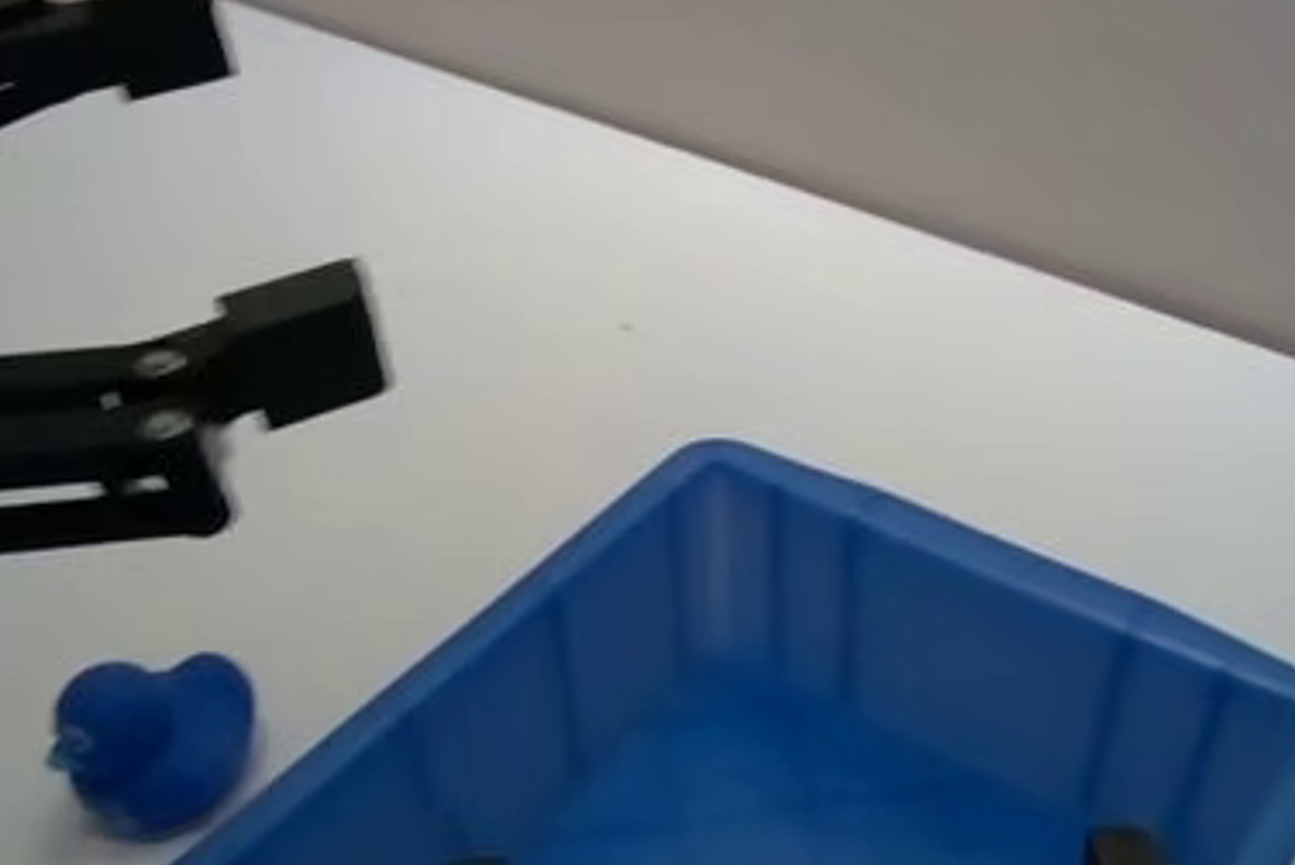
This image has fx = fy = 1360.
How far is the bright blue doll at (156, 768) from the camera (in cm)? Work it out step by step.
Physical size ≈ 4.5 cm
Endpoints: (146, 669), (163, 837)
Size in pixels = sqrt((163 - 146)^2 + (837 - 669)^2) = 169 px
Distance = focal length * physical size / size in pixels = 1360 * 4.5 / 169 = 36.2 cm
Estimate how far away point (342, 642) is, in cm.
41.2
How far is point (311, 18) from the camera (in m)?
0.808
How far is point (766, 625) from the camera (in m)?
0.382
